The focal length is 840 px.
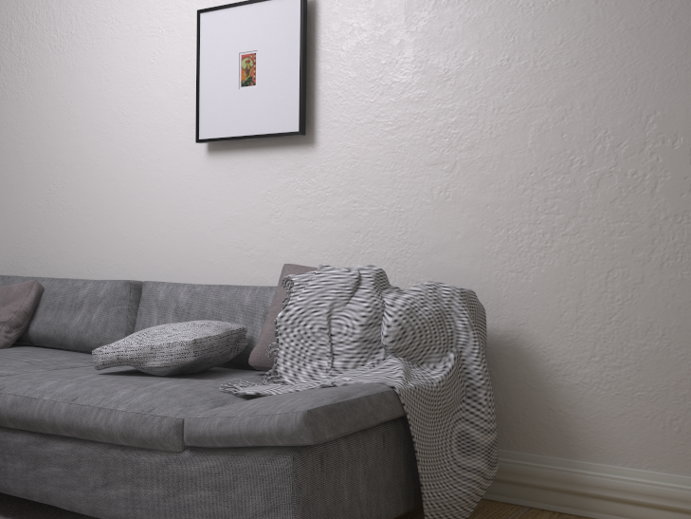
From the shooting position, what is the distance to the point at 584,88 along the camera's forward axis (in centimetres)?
279

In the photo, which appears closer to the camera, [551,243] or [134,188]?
[551,243]

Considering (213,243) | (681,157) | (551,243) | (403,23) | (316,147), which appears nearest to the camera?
(681,157)

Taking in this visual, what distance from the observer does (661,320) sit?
2.65 meters

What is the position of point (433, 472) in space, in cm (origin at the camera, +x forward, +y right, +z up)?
(245, 26, -62)

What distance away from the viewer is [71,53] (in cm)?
425

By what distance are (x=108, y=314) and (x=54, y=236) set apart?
3.23 ft

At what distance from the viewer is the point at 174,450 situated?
225cm

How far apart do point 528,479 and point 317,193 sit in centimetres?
138

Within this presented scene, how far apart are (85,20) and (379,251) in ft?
6.73

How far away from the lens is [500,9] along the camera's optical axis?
2961 millimetres

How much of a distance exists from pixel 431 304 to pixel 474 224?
444 millimetres

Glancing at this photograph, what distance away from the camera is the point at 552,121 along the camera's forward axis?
2.86 metres

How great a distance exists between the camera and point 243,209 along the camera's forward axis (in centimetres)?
363

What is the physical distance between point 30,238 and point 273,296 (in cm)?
190

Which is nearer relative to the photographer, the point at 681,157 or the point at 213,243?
the point at 681,157

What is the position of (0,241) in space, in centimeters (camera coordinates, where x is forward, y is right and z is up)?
(458, -185, 10)

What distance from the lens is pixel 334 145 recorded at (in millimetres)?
3362

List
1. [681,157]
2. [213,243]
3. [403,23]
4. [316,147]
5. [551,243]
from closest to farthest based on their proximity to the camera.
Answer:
[681,157], [551,243], [403,23], [316,147], [213,243]

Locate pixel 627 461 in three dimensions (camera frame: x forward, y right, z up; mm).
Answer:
(2708, 924, -660)

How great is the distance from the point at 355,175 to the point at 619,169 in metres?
1.03

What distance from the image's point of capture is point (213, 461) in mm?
2169
